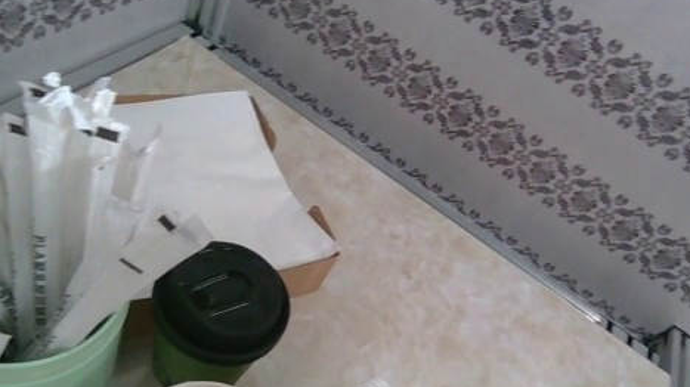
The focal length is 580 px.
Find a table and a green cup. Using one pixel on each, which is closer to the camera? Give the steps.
Table: at (473, 313), depth ≈ 60.9 cm
Green cup: at (198, 361), depth ≈ 34.8 cm
Comparison: 34.8 < 60.9
Closer: green cup
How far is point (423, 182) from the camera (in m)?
0.781
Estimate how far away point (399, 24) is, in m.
0.671
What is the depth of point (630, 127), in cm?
61.8
